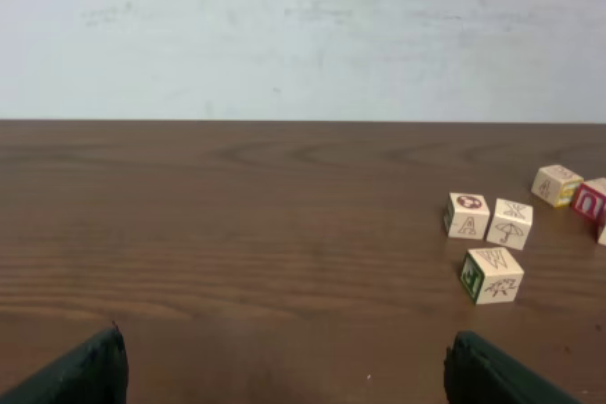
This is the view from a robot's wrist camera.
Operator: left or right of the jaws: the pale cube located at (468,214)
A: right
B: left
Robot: A
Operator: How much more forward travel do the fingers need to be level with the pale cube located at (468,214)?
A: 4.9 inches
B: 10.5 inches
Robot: B
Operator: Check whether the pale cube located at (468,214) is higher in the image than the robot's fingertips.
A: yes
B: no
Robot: A
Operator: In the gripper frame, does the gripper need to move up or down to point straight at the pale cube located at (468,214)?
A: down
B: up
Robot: A
